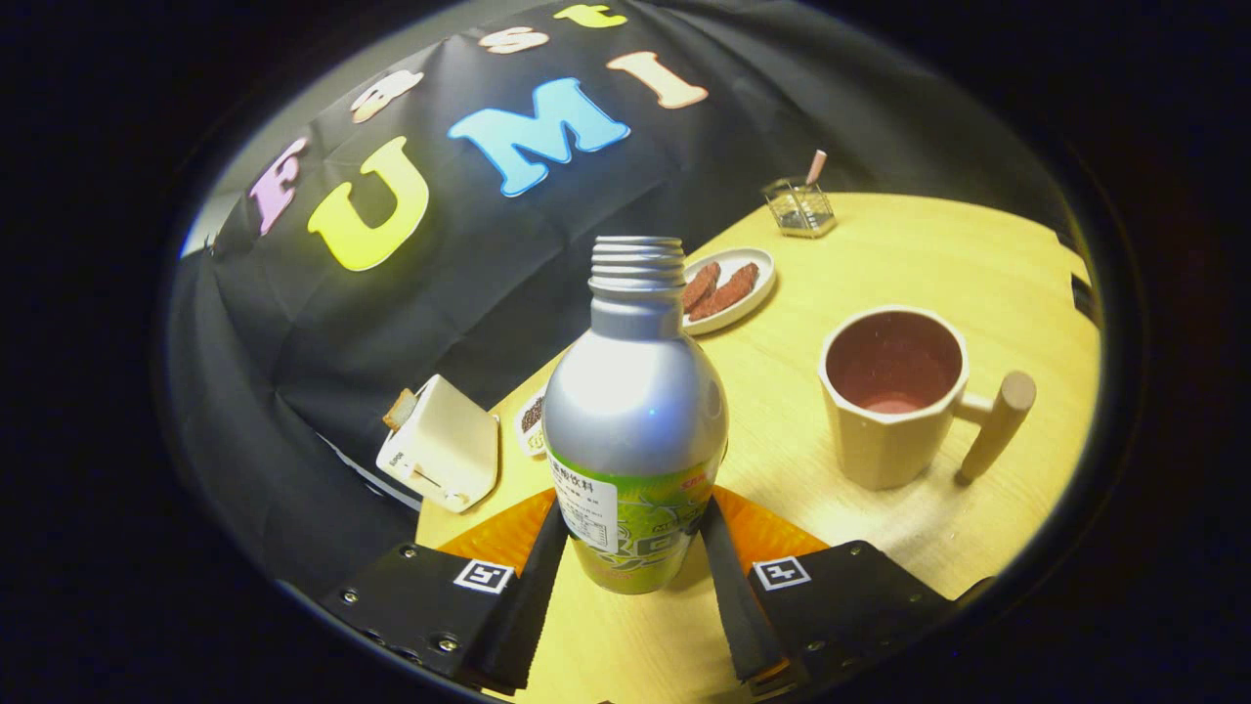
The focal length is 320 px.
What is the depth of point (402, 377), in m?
0.559
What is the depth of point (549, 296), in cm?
62.2
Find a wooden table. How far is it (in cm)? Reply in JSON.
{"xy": [880, 528], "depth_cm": 13.6}
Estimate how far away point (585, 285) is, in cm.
64.0
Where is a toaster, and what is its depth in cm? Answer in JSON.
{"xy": [445, 445], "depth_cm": 33.7}
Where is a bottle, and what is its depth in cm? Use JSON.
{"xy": [633, 420], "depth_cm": 8.2}
